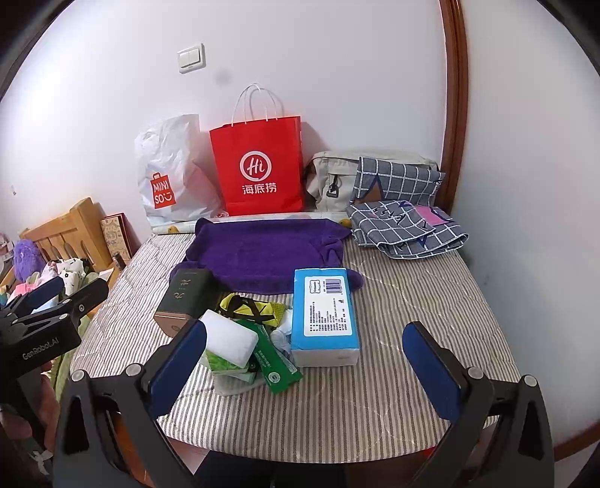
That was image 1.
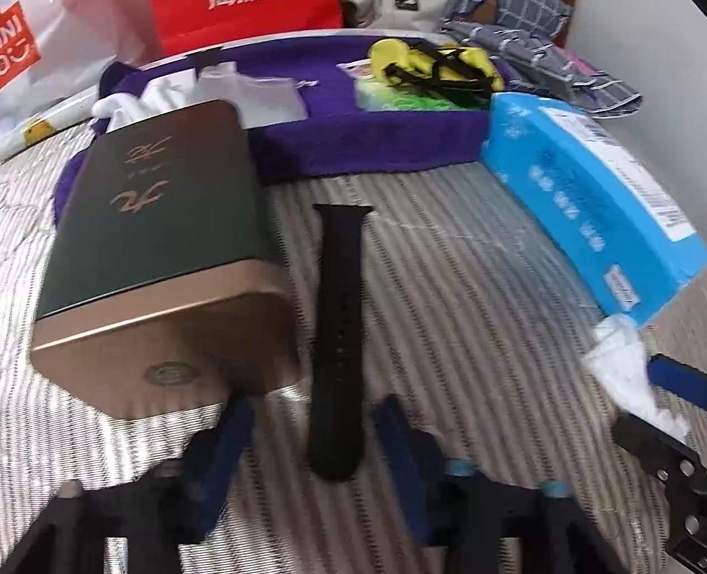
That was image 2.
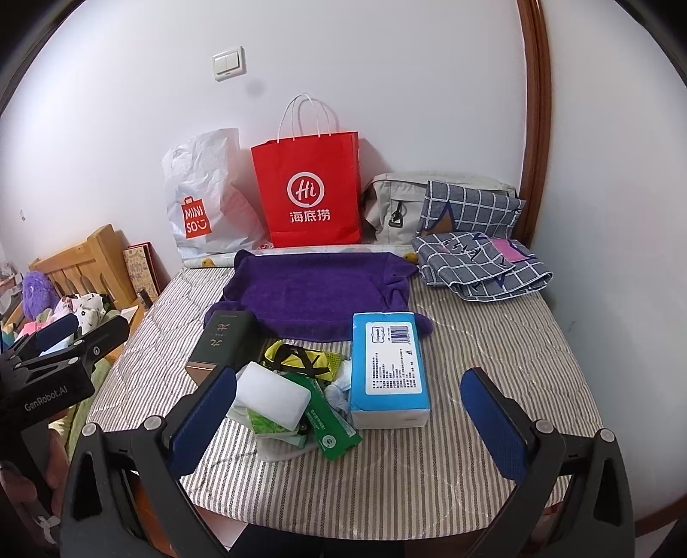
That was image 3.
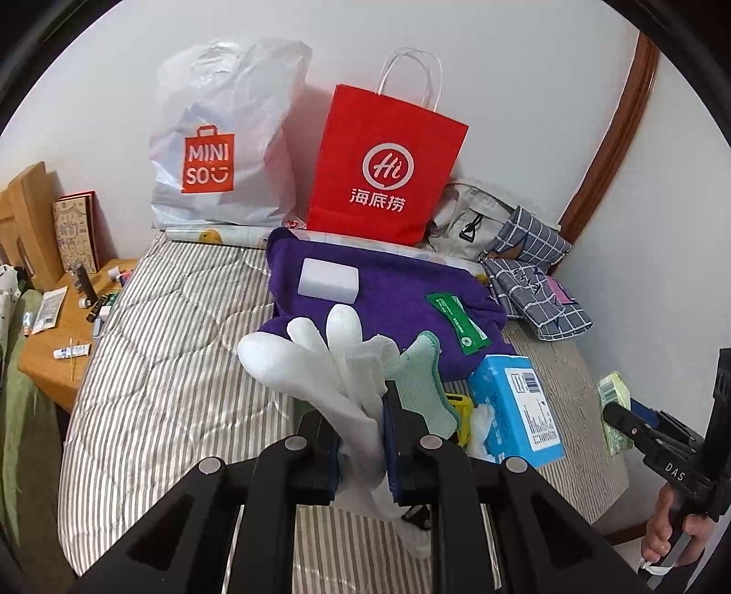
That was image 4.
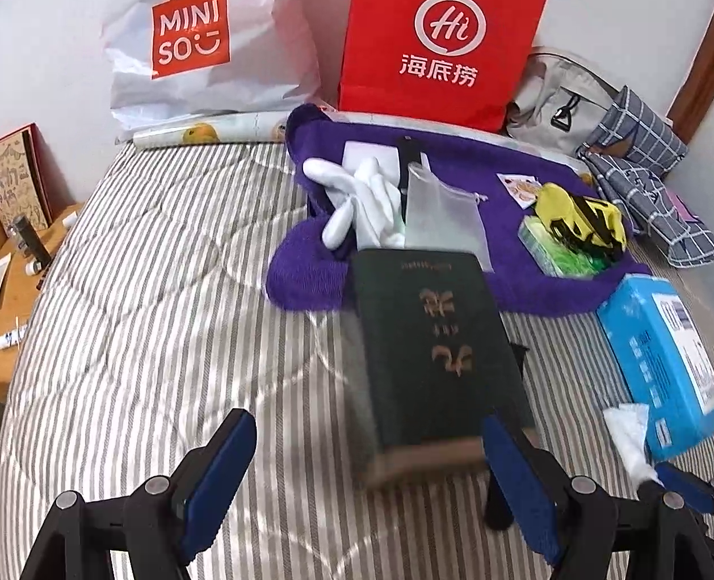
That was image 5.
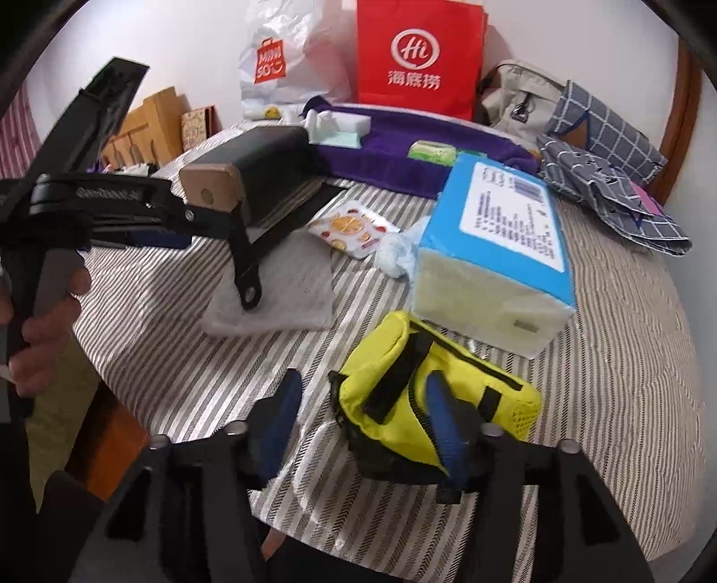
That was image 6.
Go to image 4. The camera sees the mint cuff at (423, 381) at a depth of 6.1 in.
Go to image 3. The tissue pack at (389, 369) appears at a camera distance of 11.9 in.
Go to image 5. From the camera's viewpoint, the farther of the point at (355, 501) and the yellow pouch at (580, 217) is the yellow pouch at (580, 217).
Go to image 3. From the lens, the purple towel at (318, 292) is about 20.2 in away.
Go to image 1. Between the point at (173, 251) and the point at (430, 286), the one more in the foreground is the point at (430, 286).
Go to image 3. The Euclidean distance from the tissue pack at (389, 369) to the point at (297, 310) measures 9.1 in.
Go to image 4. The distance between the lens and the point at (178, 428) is 8.8 in.
